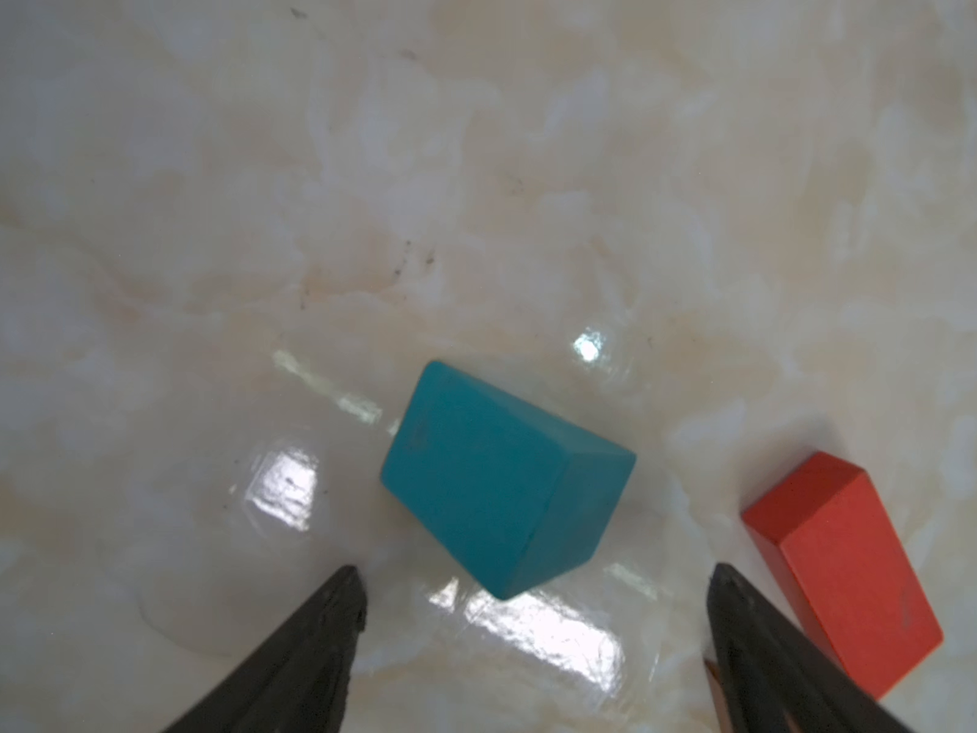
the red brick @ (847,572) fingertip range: 7.8 cm
